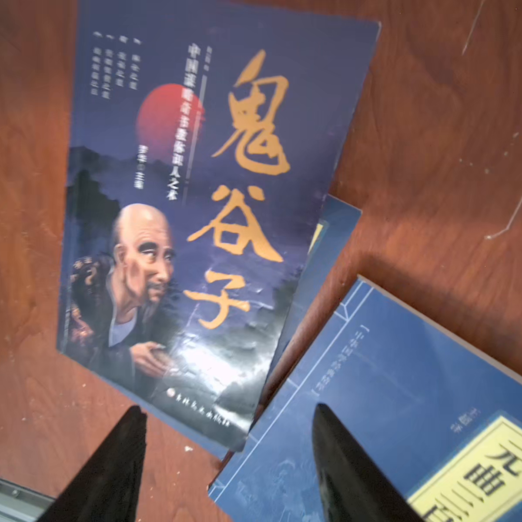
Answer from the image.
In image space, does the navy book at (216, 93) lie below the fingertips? no
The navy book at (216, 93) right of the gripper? no
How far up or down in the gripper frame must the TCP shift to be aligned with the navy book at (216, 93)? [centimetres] 9.1 up
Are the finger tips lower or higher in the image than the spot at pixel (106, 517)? higher
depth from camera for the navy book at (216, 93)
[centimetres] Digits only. 13.5
